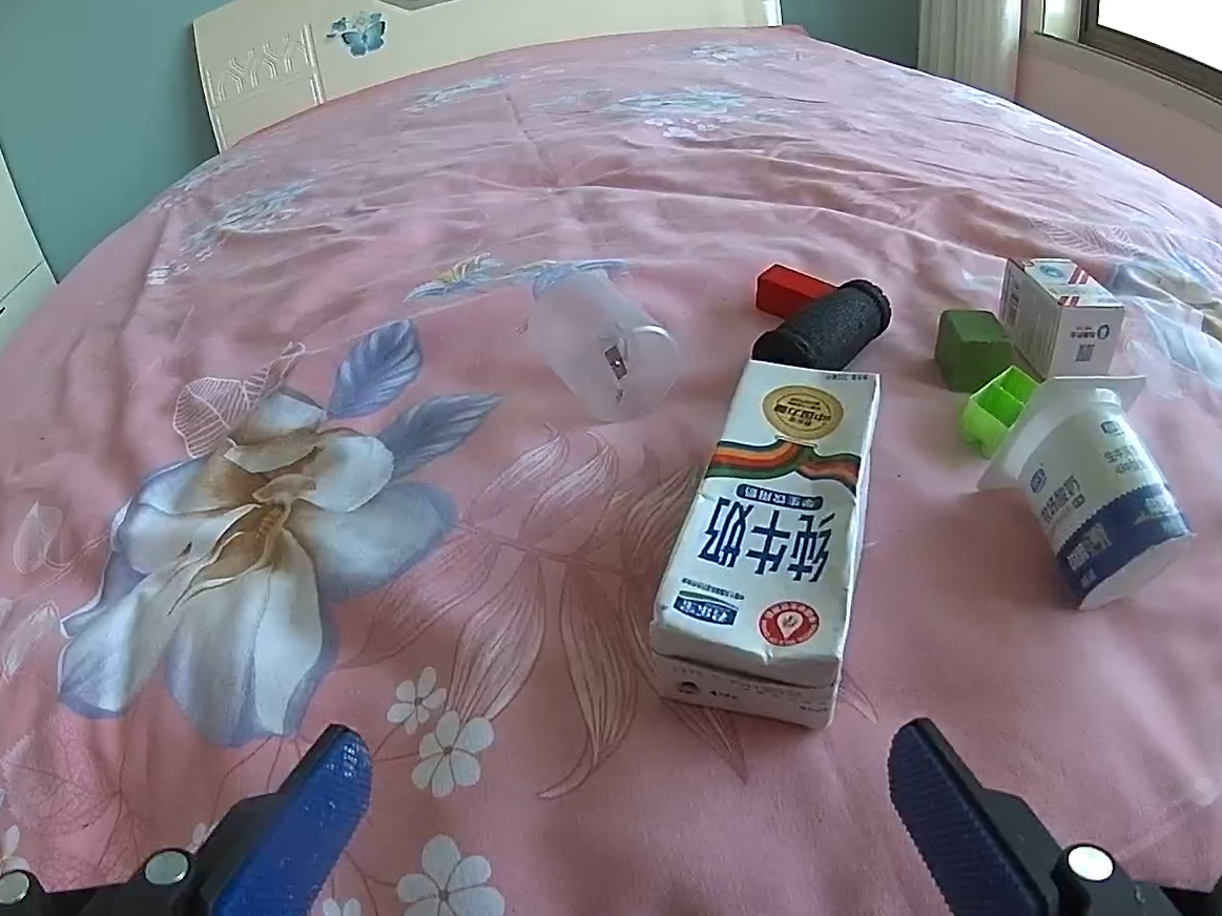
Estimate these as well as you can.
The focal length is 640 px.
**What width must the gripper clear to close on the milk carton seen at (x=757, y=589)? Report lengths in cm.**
5 cm.

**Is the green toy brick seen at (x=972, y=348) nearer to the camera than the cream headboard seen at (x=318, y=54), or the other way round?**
The green toy brick.

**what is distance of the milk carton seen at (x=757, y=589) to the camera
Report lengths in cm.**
16 cm.

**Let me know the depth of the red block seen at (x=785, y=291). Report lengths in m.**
0.31 m.

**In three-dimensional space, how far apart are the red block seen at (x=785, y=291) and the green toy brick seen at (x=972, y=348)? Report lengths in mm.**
101 mm.

